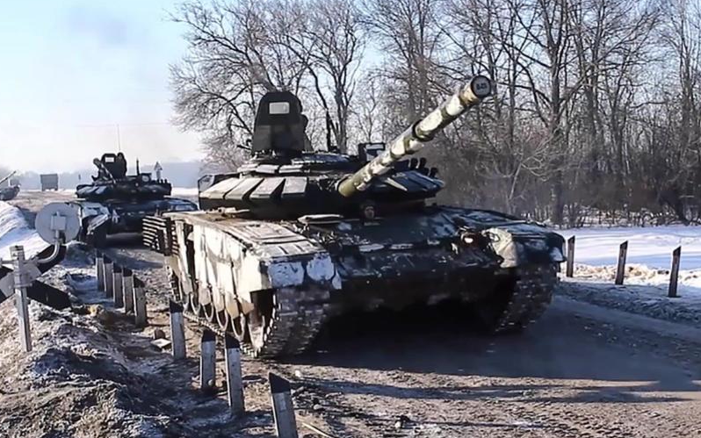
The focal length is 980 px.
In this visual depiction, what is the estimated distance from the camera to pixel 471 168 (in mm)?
30120

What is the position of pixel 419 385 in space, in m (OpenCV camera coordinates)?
(0.58, 1.40, 8.15)

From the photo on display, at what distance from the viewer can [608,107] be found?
1291 inches

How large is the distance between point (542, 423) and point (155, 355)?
484 centimetres

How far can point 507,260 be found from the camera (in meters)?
9.41

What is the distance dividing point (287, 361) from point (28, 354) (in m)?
2.37

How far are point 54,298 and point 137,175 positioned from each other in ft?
53.1

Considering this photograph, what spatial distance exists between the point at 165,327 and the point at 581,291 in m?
5.72

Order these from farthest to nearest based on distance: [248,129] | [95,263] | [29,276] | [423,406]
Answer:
[248,129] > [95,263] > [29,276] > [423,406]

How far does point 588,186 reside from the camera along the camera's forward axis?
1260 inches

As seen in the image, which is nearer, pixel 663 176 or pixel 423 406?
pixel 423 406

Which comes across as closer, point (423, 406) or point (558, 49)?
point (423, 406)

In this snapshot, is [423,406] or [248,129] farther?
[248,129]

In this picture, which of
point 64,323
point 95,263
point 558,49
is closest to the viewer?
point 64,323

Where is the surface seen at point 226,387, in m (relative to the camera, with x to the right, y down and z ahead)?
(-1.08, 1.46, 8.46)

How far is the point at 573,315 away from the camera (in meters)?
11.5

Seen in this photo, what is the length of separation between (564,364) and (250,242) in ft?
10.1

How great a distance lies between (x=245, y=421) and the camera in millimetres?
7199

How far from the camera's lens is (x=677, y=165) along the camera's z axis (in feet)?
107

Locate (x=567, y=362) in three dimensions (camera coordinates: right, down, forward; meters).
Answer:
(1.98, 1.31, 8.87)

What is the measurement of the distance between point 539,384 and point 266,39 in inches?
1262

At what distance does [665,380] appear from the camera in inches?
314

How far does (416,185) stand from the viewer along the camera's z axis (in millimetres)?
10856
